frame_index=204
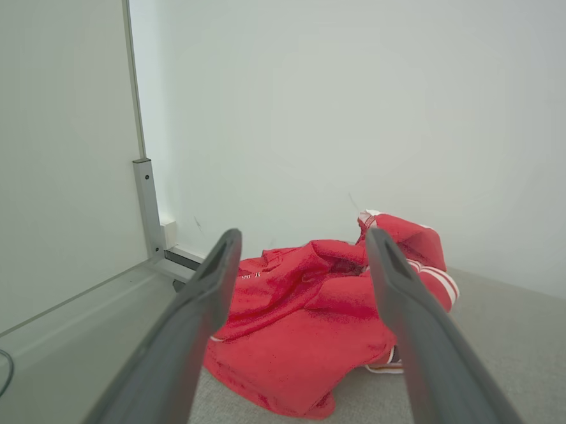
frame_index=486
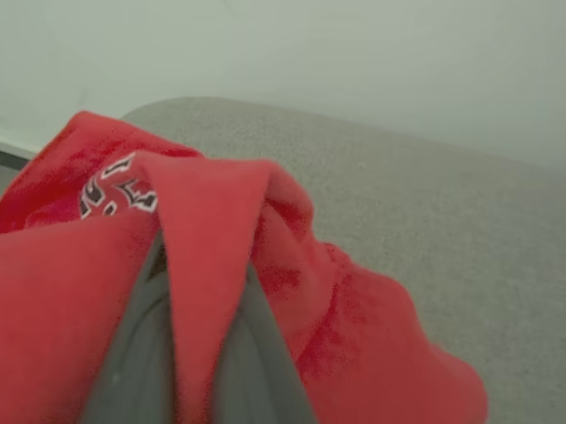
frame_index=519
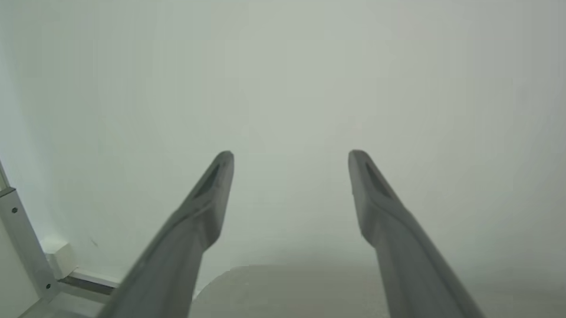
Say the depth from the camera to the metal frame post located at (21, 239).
26in
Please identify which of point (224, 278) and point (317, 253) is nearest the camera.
Point (224, 278)
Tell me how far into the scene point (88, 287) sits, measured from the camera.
31in
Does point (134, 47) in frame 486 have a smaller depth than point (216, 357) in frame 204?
No
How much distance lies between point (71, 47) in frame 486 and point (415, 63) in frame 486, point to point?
16in
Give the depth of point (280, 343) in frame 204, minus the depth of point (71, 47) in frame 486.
-11in
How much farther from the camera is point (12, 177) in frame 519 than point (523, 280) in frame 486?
15in
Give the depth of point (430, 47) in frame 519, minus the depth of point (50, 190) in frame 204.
-11in
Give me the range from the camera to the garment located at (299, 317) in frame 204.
11in
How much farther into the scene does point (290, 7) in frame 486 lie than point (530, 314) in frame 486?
8in
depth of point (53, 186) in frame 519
28in
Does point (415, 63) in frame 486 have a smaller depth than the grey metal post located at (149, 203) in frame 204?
Yes
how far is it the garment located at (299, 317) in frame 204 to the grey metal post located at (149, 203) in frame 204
30in
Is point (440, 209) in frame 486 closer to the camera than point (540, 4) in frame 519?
Yes
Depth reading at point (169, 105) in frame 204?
35in
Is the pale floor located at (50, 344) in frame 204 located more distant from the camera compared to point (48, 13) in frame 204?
Yes
